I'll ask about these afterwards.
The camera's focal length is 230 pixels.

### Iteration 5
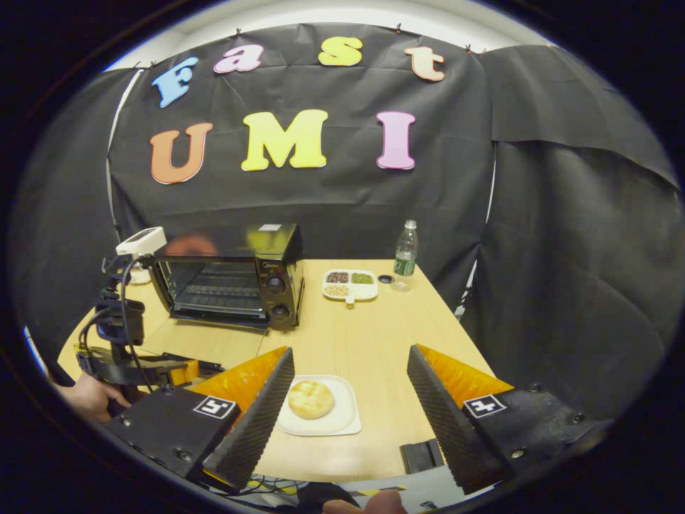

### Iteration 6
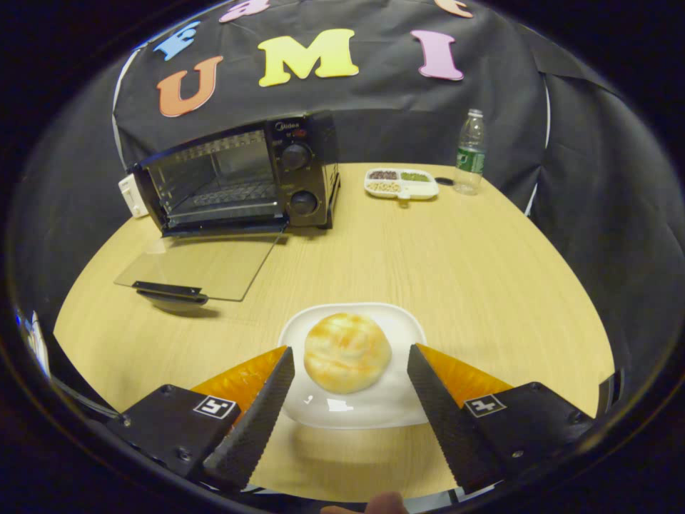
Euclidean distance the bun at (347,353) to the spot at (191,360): 7.1 inches
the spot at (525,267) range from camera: 9.6 inches
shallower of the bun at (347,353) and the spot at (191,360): the bun at (347,353)
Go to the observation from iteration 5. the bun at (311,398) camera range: 10.8 inches
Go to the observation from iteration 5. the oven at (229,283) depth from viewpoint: 21.3 inches
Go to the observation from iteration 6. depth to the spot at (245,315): 9.2 inches
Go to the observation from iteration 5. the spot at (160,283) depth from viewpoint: 15.6 inches
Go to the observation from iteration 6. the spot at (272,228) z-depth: 12.7 inches
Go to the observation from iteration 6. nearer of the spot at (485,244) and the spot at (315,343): the spot at (315,343)
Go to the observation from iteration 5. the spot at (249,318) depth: 17.9 inches
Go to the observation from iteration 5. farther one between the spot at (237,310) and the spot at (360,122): the spot at (360,122)
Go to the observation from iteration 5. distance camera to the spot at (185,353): 14.1 inches
